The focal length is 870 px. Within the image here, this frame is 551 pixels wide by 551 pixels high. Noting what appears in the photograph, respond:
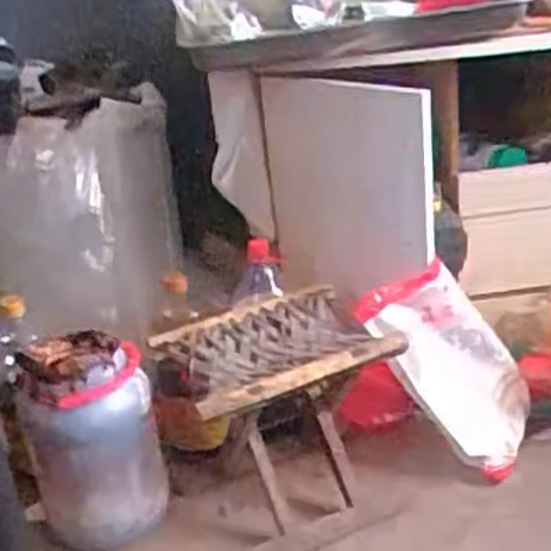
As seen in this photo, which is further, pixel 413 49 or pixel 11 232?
pixel 11 232

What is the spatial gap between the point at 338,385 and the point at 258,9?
0.512 metres

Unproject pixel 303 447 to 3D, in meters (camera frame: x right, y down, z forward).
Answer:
(0.040, 0.244, 1.234)

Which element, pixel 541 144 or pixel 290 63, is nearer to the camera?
pixel 290 63

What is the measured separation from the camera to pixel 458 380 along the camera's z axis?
1204mm

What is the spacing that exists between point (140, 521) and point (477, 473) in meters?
0.467

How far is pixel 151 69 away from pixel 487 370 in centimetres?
69.7

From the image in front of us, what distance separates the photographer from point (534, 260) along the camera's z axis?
143.6cm

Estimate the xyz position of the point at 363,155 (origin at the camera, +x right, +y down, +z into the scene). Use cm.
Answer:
(12.9, -17.5, 127.9)

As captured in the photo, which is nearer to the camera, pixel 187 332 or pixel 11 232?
pixel 187 332

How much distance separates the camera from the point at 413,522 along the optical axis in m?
1.137

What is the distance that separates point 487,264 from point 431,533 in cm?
53.8

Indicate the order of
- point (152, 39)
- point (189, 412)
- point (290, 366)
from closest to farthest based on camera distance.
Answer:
point (290, 366) → point (189, 412) → point (152, 39)

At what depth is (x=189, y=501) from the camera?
1.237 meters

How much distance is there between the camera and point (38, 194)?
4.117 feet

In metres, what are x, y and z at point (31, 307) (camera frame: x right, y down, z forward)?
(-0.377, 0.050, 1.349)

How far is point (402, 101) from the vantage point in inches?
43.57

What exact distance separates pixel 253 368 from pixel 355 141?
14.93 inches

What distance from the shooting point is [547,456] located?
48.07 inches

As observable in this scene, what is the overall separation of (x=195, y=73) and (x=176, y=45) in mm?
49

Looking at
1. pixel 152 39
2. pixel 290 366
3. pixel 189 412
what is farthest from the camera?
pixel 152 39

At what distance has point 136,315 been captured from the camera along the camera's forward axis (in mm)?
1298

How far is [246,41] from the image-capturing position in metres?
1.157
